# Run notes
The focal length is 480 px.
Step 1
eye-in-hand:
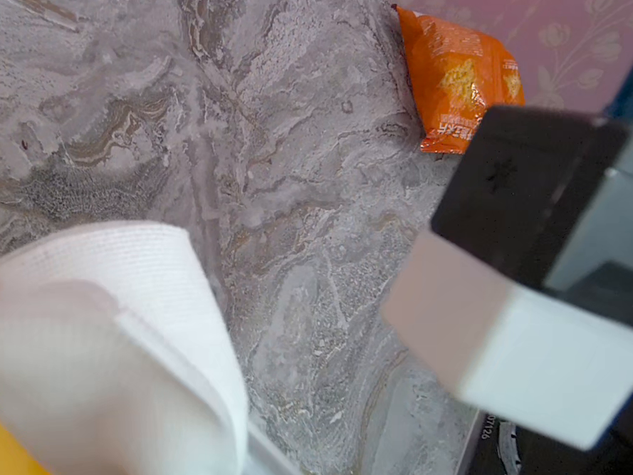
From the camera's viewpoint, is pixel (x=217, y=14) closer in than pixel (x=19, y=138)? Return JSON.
{"estimate": false}
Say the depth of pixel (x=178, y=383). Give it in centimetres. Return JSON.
{"estimate_cm": 8.0}
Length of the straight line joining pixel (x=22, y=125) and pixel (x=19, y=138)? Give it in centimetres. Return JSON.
{"estimate_cm": 0.8}
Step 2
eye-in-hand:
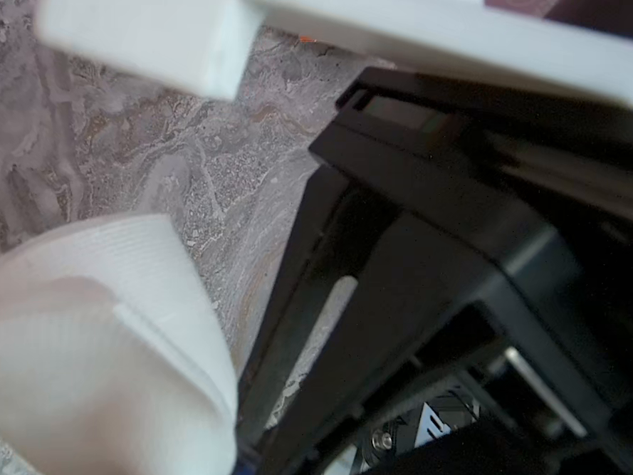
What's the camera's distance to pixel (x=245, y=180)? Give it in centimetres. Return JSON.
{"estimate_cm": 33.2}
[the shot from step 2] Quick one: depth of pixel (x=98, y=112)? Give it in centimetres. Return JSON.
{"estimate_cm": 25.7}
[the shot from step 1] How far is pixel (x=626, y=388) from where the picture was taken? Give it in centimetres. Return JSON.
{"estimate_cm": 9.1}
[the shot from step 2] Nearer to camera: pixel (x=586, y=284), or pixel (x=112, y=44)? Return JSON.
{"estimate": "pixel (x=112, y=44)"}
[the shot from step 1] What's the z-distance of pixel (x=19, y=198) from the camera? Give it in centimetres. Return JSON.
{"estimate_cm": 21.6}
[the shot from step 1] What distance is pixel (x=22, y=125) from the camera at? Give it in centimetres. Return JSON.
{"estimate_cm": 22.6}
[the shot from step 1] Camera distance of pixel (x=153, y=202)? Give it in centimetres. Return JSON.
{"estimate_cm": 26.9}
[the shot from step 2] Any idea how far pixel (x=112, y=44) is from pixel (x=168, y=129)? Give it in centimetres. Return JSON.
{"estimate_cm": 24.6}
